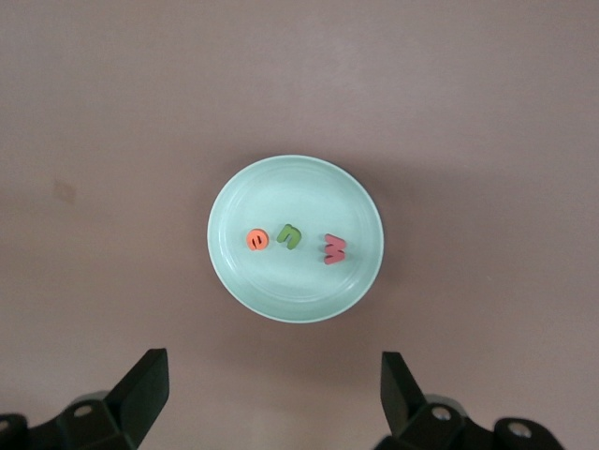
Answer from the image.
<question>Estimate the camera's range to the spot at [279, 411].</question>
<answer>Approximately 502 millimeters.</answer>
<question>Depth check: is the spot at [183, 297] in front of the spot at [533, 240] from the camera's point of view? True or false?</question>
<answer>False.</answer>
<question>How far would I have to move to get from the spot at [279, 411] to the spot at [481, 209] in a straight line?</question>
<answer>Approximately 373 millimeters.</answer>
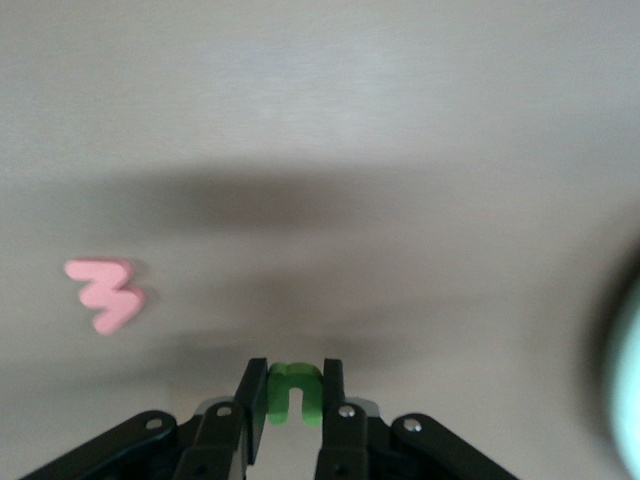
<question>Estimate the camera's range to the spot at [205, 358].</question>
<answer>Approximately 190 millimeters.</answer>
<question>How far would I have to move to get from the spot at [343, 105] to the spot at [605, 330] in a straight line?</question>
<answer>Approximately 176 millimeters.</answer>
